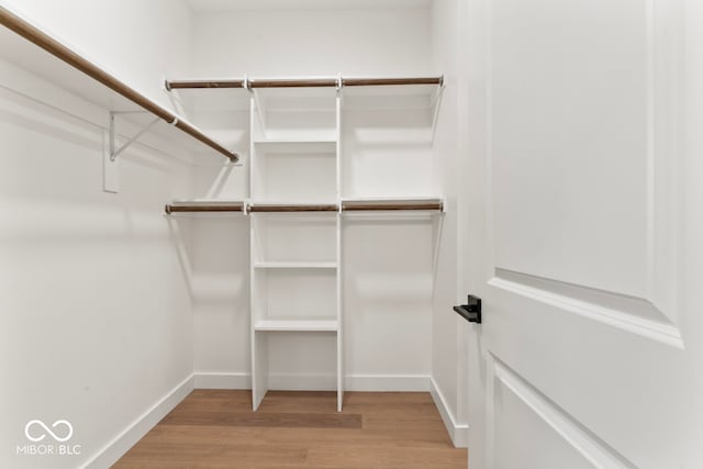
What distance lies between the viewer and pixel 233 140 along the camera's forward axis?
2.49m

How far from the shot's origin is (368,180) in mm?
2471

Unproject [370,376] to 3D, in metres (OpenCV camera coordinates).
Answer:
(0.12, 0.90, 2.45)

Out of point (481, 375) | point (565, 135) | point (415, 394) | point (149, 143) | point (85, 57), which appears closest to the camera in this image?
point (565, 135)

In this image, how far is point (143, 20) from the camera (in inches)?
76.0

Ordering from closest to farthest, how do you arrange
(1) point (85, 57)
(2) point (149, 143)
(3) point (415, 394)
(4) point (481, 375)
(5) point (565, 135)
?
(5) point (565, 135) → (4) point (481, 375) → (1) point (85, 57) → (2) point (149, 143) → (3) point (415, 394)

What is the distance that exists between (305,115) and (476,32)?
1.65m

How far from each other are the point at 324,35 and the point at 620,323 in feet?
8.07

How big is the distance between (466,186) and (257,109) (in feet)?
4.23

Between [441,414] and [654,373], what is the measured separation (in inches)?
73.4

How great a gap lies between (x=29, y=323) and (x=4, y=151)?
0.55 metres

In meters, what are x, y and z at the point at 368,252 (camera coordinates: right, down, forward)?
(0.11, 0.11, 2.46)

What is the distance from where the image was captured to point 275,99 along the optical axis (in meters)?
2.44

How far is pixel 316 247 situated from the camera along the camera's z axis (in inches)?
97.1

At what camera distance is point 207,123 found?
249 centimetres

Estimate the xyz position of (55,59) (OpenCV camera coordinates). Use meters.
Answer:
(-0.88, -0.52, 1.14)

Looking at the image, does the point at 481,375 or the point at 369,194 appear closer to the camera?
the point at 481,375

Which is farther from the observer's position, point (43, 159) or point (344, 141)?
point (344, 141)

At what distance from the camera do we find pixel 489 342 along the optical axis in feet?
2.89

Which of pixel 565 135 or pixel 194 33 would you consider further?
pixel 194 33

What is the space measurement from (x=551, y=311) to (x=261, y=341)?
195cm

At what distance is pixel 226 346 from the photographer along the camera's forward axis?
2.48 meters

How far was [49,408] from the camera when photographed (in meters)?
1.33
